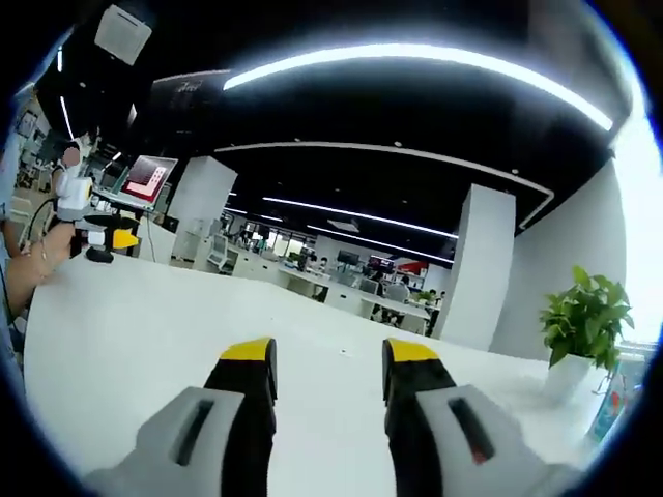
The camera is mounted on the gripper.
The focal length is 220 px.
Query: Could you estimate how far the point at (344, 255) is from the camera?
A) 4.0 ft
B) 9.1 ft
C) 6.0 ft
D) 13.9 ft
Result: D)
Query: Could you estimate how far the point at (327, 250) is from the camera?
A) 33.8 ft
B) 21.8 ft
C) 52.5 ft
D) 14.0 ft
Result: D)
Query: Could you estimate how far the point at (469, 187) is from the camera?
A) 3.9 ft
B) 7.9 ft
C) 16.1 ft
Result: B)
